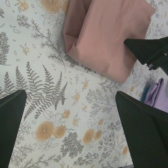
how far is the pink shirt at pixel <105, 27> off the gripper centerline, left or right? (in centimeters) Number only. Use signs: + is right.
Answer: 6.7
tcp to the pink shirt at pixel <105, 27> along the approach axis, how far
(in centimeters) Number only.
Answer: 17.8
